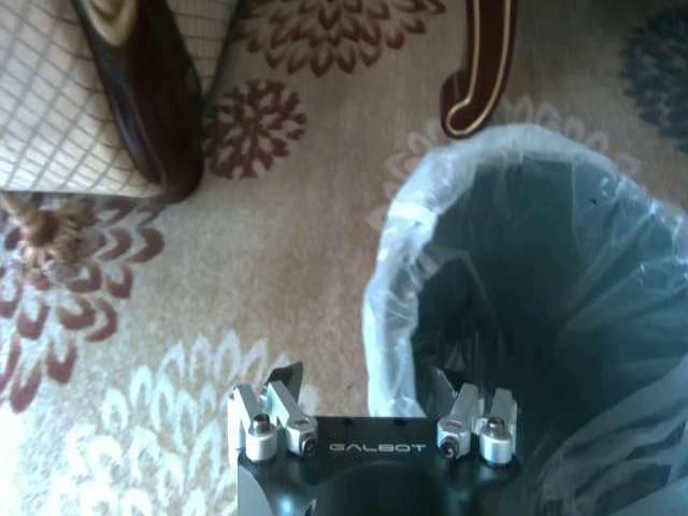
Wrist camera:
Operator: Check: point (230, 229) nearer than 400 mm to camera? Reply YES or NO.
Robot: NO
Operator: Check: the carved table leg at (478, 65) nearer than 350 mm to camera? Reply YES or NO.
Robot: NO
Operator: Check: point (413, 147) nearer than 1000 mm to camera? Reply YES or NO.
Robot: YES
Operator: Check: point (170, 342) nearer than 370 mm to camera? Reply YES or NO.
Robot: NO
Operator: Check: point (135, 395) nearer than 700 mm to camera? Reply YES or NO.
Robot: YES
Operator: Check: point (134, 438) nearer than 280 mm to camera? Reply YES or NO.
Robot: NO
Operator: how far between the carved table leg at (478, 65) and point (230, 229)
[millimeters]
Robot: Approximately 501 mm.
